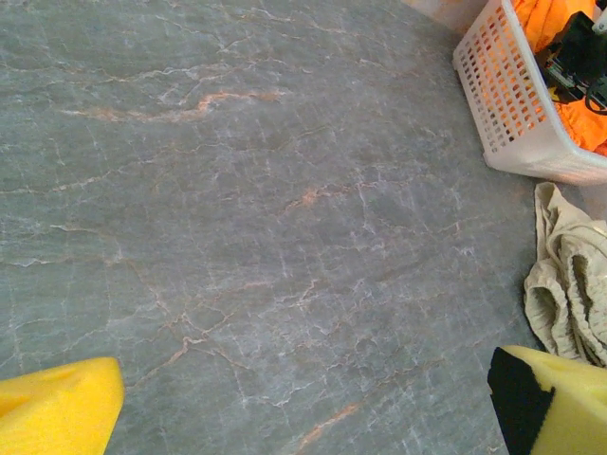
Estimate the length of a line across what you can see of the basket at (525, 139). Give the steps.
True size ~ 24.9 cm
Edges: (467, 32), (559, 180)
Size in pixels = sqrt((559 - 467)**2 + (180 - 32)**2) = 174 px
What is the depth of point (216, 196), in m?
0.275
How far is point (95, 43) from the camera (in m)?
0.265
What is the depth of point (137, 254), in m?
0.233
